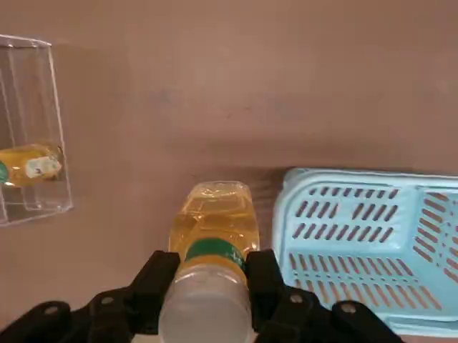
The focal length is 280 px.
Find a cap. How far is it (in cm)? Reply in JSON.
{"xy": [205, 309], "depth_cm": 10.0}
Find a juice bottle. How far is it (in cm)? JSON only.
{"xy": [27, 164], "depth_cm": 45.3}
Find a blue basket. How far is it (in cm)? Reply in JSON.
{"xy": [368, 237], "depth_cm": 55.5}
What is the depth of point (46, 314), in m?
0.088
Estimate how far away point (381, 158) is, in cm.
51.5
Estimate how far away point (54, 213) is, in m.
0.563
